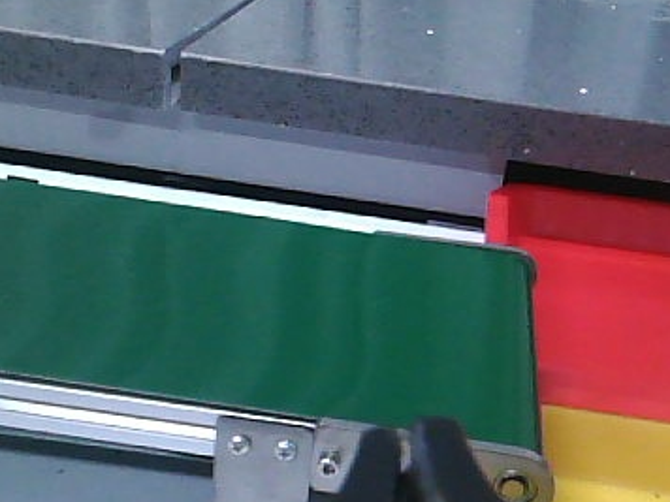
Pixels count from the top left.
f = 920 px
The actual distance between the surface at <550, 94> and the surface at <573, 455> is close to 274 mm.
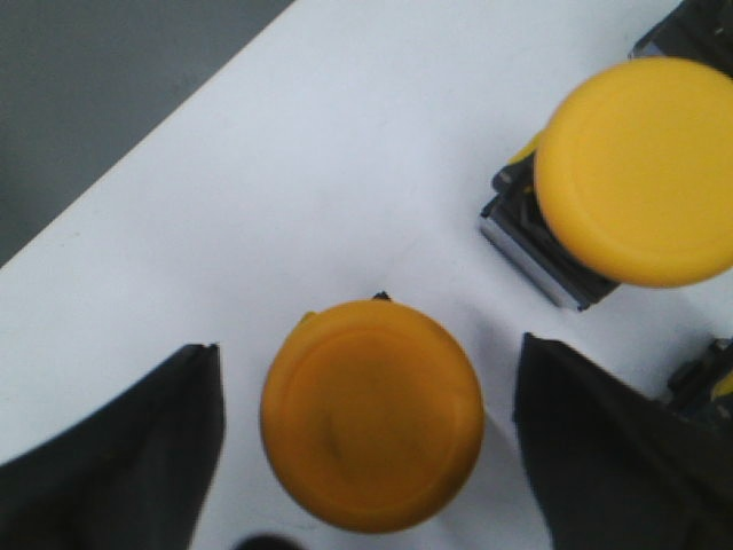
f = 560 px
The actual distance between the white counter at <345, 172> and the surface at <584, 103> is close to 91 mm.
